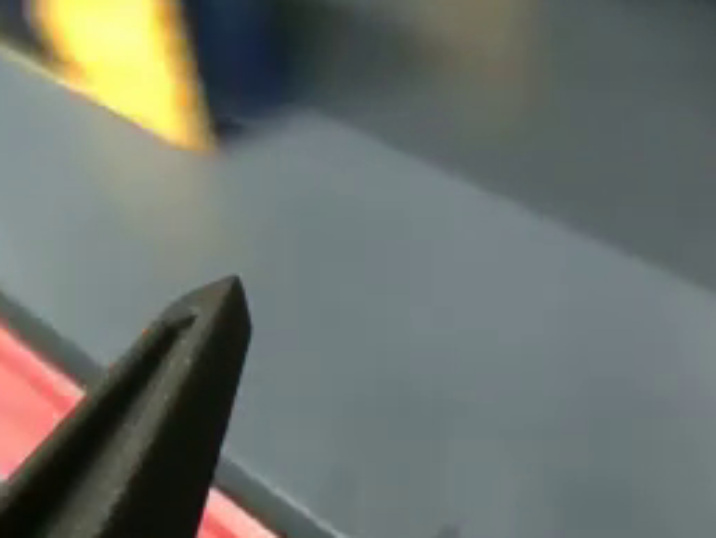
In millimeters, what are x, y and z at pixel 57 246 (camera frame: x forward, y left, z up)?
(330, 97, 6)

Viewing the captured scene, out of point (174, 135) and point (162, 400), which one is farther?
point (174, 135)

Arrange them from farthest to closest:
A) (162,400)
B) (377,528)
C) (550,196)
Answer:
(550,196) > (377,528) > (162,400)

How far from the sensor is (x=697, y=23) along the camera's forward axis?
1.260 ft

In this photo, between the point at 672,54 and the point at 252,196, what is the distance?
18.1cm

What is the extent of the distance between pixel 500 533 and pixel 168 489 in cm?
13.7

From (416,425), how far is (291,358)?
0.153 feet

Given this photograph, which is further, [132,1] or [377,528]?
[132,1]

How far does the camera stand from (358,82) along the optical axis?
1.268 feet

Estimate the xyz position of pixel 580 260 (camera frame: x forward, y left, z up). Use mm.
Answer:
(288, -72, 3)

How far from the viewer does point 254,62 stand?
35.3 cm

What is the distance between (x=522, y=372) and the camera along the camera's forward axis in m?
0.258

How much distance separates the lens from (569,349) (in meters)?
0.261

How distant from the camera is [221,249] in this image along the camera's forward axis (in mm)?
318

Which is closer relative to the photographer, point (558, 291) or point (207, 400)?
point (207, 400)

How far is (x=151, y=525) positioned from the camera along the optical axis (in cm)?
9.5

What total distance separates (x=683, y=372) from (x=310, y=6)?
0.264 meters

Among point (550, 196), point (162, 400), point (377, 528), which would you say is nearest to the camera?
point (162, 400)

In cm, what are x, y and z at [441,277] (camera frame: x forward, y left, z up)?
(29.3, -2.7, -0.3)

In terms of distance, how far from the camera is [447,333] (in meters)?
0.274

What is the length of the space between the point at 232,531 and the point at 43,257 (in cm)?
12.7

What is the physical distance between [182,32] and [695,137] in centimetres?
18.3

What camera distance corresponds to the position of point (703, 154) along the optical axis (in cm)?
31.9
